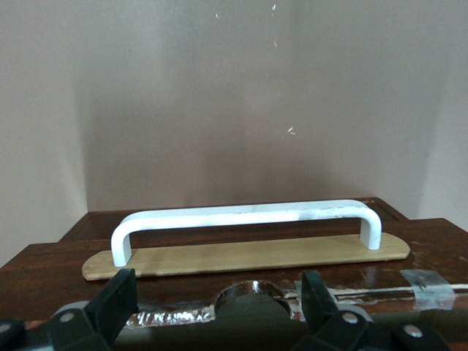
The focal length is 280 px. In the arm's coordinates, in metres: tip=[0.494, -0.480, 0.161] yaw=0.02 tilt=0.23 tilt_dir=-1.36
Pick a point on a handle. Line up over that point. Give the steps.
Handle: pixel (333, 208)
Where the gripper would land: (218, 272)
Offset right in the picture ≈ 0.075 m
Offset up in the picture ≈ 0.035 m
Picture right, in the arm's axes = (cos(yaw), sin(yaw)) = (cos(0.02), sin(0.02)) = (1.000, 0.020)
Picture up, in the arm's axes = (-sin(yaw), cos(yaw)) = (-0.020, 1.000)
Move = offset right · picture right + offset up · picture up = 0.075 · (1.000, 0.020) + 0.035 · (-0.020, 1.000) = (0.074, 0.037) m
Goal = tip + move = (0.494, -0.480) + (0.074, 0.037) = (0.568, -0.443) m
Length of the move = √(0.074² + 0.037²) = 0.083 m
Lined up before moving (within 0.02 m)? 0.083 ≥ 0.02, so no
